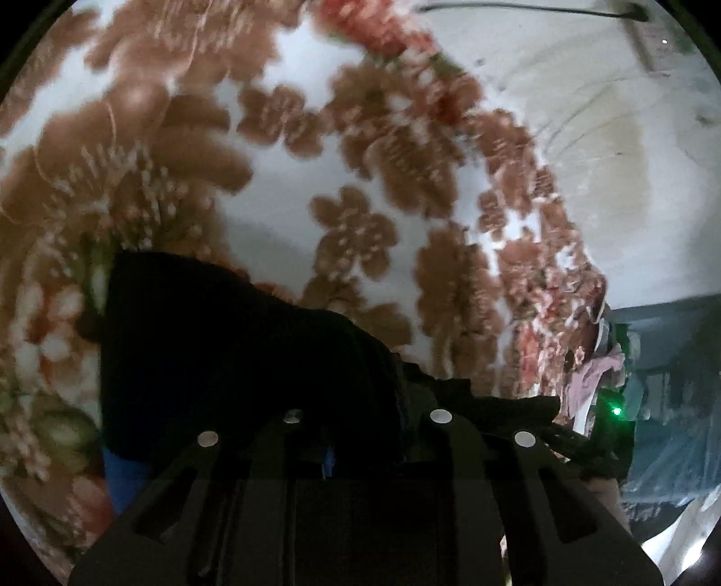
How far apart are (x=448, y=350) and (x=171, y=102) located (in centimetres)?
34.2

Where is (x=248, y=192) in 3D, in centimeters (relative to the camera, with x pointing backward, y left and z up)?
(-16.3, 7.7, 7.0)

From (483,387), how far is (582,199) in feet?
1.788

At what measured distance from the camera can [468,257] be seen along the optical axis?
1.130ft

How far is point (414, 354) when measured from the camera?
0.829 ft

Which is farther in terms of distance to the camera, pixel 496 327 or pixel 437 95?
pixel 496 327

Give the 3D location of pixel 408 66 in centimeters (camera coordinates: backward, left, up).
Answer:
(-25.1, -5.3, 28.8)

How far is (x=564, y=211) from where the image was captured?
482 millimetres

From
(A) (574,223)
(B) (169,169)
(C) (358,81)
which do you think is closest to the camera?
(B) (169,169)

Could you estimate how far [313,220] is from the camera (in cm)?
19.3

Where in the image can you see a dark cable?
(517,7)

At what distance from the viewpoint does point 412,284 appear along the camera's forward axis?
258mm

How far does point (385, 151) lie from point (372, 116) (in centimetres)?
4.1

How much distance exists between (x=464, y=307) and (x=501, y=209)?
0.194 m

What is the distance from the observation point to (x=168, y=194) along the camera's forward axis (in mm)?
128

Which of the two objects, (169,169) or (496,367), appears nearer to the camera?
(169,169)

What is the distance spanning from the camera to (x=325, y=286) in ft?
0.643

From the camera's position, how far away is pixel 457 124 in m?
0.316
